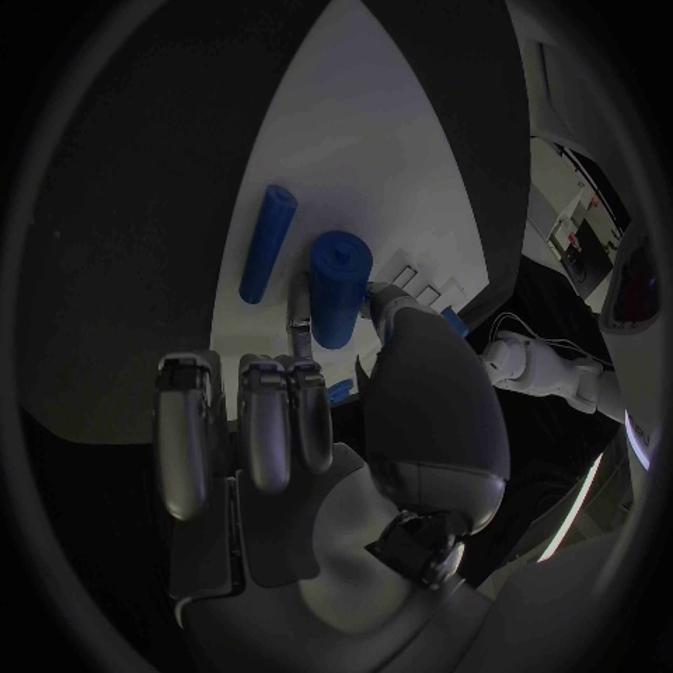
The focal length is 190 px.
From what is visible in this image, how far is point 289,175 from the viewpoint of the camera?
0.231 feet

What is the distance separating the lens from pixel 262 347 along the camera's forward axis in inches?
6.31

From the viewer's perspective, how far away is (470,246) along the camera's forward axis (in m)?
0.16

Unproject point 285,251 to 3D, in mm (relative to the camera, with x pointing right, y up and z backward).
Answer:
(-26, 38, -100)

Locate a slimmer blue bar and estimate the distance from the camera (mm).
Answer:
[267,243], 75 mm

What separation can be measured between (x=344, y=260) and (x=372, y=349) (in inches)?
7.60

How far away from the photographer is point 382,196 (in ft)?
0.31

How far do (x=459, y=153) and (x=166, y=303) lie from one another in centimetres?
20.2

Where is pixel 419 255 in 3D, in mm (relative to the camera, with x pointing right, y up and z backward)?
(76, 55, -146)

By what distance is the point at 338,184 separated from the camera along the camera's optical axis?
8.1 centimetres

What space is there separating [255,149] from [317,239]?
0.156 feet

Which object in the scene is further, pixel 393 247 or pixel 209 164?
pixel 393 247

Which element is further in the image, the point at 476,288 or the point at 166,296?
the point at 476,288

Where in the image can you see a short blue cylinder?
(337, 288)

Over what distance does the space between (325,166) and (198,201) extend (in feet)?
0.20

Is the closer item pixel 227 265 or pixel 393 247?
pixel 227 265

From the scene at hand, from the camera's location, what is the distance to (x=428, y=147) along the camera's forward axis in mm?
76

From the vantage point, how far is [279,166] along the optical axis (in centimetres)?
6.6

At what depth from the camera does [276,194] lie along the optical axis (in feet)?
0.22
